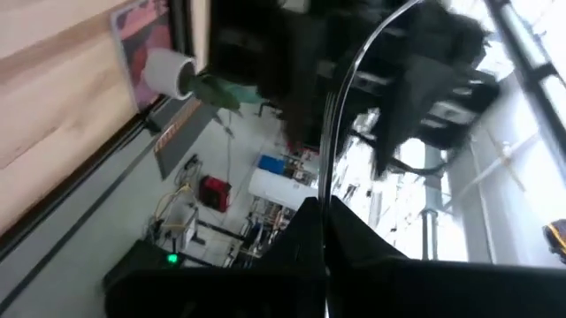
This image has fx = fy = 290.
[request] Which is the far one, the spot at pixel (432, 129) or the spot at pixel (151, 40)? Tell me briefly.
[reply] The spot at pixel (151, 40) is further.
[request] Which is closer to where the photo was taken from, the spot at pixel (115, 193) or the spot at pixel (9, 215)? Tell me briefly.
[reply] The spot at pixel (9, 215) is the nearer one.
[request] What distance is the spot at pixel (209, 132) from the camera at? Tell me briefly.
[reply] The camera is 11.4 ft from the spot at pixel (209, 132).
[request] distance camera the spot at pixel (112, 240)
Tell me briefly.
[reply] Depth: 7.5 ft.
[request] What distance separates the spot at pixel (553, 208) from the camera? Tell me briefly.
[reply] Roughly 7.5 ft.
[request] What's the straight distance from the spot at pixel (553, 208) over to the spot at pixel (115, 193)? Tell me briefly.
[reply] Around 11.2 ft, point to point.
